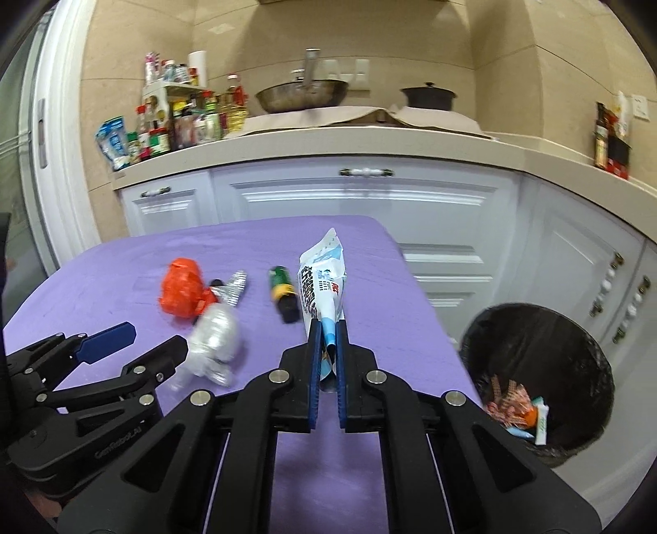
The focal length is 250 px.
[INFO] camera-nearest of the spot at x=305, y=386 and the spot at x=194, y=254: the spot at x=305, y=386
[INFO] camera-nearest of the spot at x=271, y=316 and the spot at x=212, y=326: the spot at x=212, y=326
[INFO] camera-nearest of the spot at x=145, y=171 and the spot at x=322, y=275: the spot at x=322, y=275
